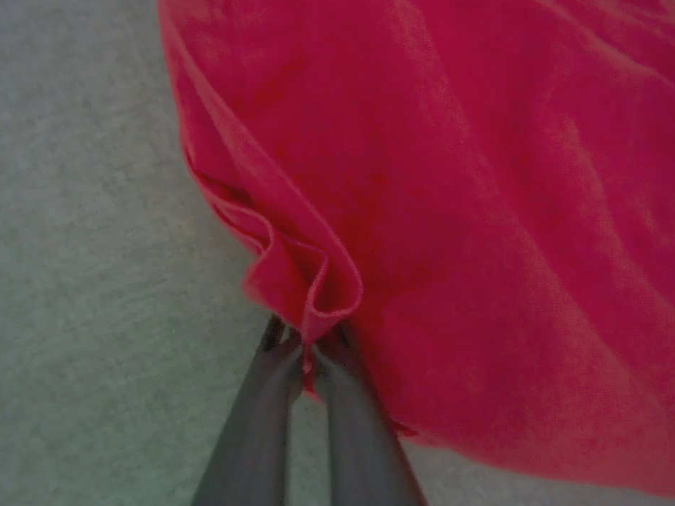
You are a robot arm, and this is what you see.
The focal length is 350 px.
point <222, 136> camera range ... 9 centimetres
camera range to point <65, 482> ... 8 centimetres
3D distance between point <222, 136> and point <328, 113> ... 3 centimetres
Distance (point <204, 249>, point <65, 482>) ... 7 centimetres
